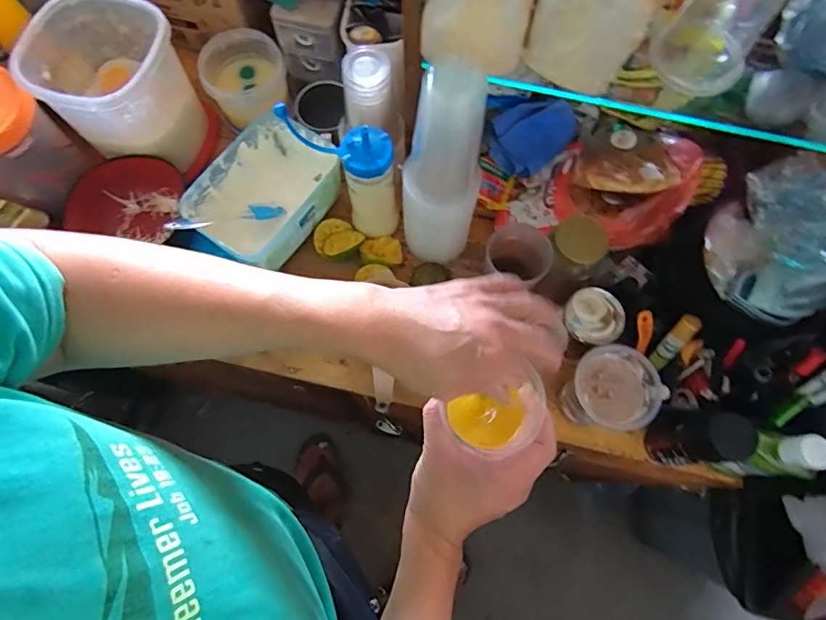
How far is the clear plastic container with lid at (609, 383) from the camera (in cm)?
57.7
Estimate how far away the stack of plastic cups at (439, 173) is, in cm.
58.1
